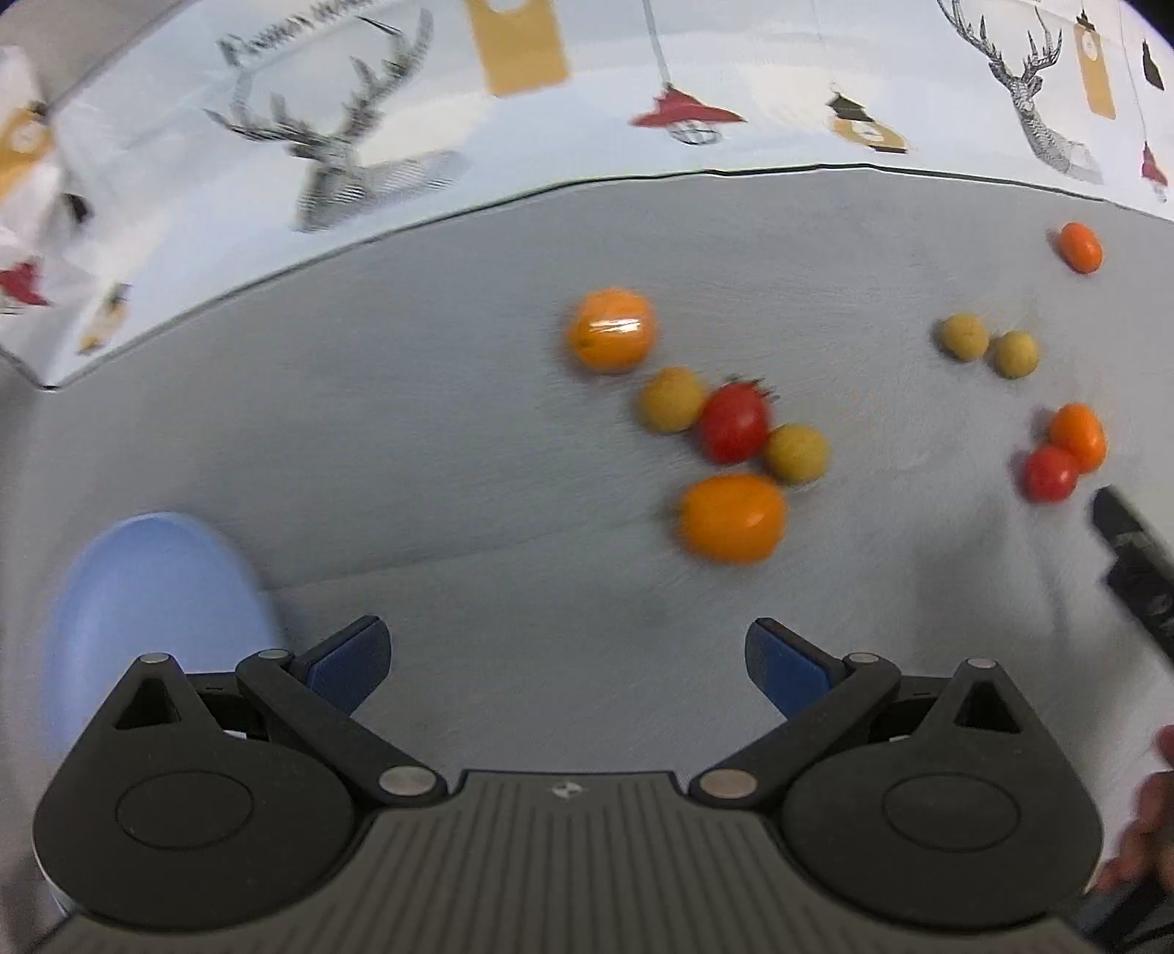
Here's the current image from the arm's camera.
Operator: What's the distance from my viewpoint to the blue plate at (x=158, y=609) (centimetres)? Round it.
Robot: 22
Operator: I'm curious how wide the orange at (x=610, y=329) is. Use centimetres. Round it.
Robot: 4
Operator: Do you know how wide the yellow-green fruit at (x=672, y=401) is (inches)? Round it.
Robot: 1
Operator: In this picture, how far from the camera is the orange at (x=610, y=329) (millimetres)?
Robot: 223
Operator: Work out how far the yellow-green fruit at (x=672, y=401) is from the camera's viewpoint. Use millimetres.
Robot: 219
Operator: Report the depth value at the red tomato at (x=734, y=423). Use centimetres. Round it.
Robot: 21
